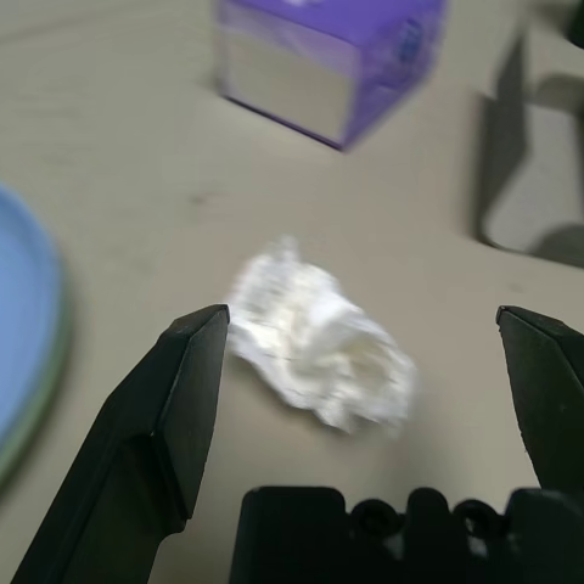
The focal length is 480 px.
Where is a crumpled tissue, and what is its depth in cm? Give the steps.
Pixel: (324, 347)
Endpoints: (277, 392), (357, 307)
Apparent size = √((357 - 277)² + (392 - 307)²) = 117 px
Real size ≈ 4.3 cm
Distance from the camera = focal length × real size / apparent size = 480 × 4.3 / 117 = 17.6 cm
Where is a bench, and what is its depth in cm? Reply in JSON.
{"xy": [124, 159], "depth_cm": 26.6}
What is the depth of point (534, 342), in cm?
10.3
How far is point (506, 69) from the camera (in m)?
0.300
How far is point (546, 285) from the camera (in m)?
0.229
